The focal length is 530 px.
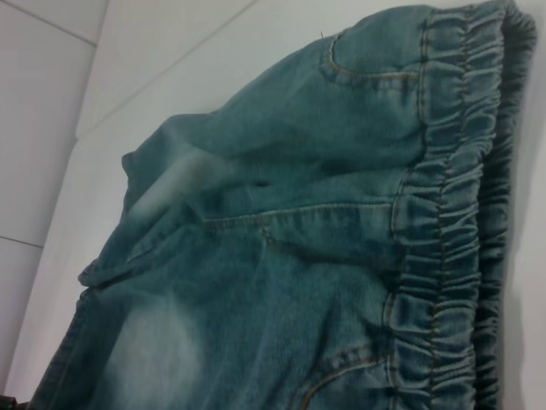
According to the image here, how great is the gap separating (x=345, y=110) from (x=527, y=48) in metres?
0.097

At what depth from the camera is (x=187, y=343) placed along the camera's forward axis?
42.5cm

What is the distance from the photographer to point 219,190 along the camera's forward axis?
1.412 feet

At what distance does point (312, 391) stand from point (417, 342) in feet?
0.236

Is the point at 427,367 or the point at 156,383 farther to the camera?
the point at 156,383

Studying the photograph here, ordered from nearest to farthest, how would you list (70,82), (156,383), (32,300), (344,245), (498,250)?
1. (498,250)
2. (344,245)
3. (156,383)
4. (32,300)
5. (70,82)

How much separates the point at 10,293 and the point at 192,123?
23.00 inches

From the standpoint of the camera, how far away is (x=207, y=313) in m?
0.411

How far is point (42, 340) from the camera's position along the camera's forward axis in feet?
2.463

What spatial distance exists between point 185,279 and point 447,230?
0.817ft

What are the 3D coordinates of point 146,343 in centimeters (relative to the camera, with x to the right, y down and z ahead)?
(-11.5, 12.6, 48.6)

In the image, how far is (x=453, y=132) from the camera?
0.257 m

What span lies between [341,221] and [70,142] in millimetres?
787

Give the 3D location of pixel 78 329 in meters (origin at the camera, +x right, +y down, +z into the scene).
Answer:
(-0.209, 0.134, 0.578)

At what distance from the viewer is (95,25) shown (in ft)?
3.388

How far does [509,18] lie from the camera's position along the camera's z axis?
0.258 metres

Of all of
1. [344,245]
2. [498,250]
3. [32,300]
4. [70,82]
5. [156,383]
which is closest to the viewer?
[498,250]

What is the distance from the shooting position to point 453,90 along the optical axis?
10.15 inches

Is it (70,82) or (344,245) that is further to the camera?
(70,82)

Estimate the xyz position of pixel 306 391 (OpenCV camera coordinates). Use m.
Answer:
(0.019, 0.104, 0.300)

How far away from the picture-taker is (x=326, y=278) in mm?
313

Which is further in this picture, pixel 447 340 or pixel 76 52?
pixel 76 52

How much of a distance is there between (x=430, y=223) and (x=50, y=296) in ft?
2.197
